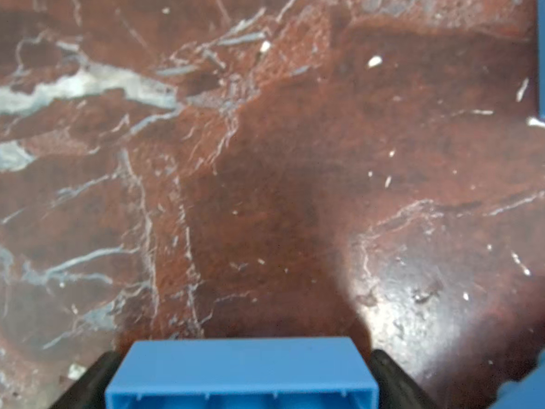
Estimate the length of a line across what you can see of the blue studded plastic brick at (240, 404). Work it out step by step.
Actual size: about 6.5 cm
Edges: (106, 404), (377, 404)
Apparent size = 377 - 106 = 271 px
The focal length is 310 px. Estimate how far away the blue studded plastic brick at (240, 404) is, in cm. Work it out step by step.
Distance from the camera = focal length * actual size / apparent size = 310 * 6.5 / 271 = 7.4 cm
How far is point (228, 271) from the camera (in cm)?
9.4
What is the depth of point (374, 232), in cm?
9.3
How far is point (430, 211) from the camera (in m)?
0.09
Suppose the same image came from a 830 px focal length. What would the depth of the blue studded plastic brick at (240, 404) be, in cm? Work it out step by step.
Distance from the camera = focal length * actual size / apparent size = 830 * 6.5 / 271 = 19.9 cm
